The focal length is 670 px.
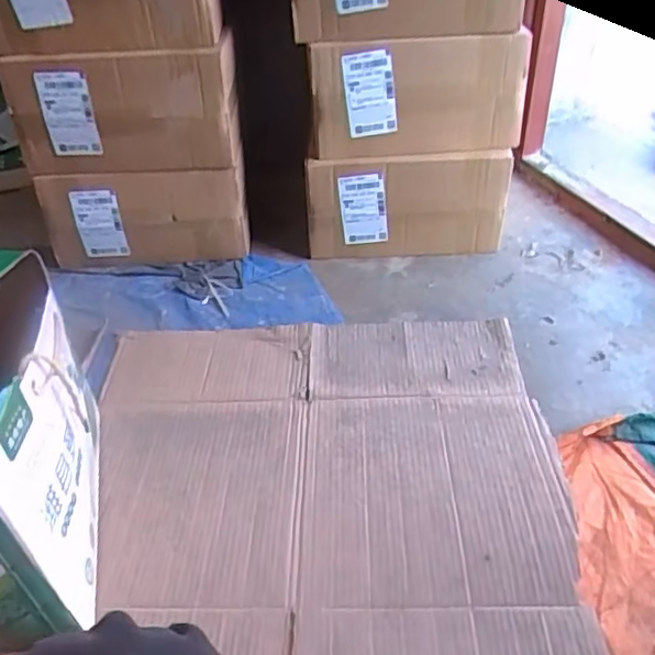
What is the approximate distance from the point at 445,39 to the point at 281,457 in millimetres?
664

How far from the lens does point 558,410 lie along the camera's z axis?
0.913m

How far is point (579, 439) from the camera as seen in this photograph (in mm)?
847

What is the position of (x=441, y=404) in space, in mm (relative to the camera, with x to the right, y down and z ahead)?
(155, 106, 917)

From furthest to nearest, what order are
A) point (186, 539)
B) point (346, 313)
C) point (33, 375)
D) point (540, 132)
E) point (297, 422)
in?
point (540, 132) > point (346, 313) > point (297, 422) > point (186, 539) > point (33, 375)

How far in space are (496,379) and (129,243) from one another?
677mm

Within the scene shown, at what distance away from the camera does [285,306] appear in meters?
1.112

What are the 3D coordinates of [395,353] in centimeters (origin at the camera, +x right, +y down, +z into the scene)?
(10.1, 3.9, 100.6)

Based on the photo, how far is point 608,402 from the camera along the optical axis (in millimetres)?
915

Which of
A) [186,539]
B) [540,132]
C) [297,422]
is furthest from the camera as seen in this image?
[540,132]

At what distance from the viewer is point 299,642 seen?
0.665 m

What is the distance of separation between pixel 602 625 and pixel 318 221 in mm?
744

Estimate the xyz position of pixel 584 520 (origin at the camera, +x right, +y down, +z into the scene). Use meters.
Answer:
(0.294, 0.221, 0.769)

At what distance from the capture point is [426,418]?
2.933ft

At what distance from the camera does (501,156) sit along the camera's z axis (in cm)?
112.9

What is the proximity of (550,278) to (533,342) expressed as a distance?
0.198 metres

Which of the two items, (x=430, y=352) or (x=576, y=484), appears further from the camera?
(x=430, y=352)

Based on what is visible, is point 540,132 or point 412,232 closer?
point 412,232

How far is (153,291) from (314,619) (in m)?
0.652

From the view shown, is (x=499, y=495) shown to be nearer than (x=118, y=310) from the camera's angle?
Yes

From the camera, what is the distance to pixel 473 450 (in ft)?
2.792

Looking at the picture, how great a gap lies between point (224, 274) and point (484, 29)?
1.888ft

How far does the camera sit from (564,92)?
59.49 inches
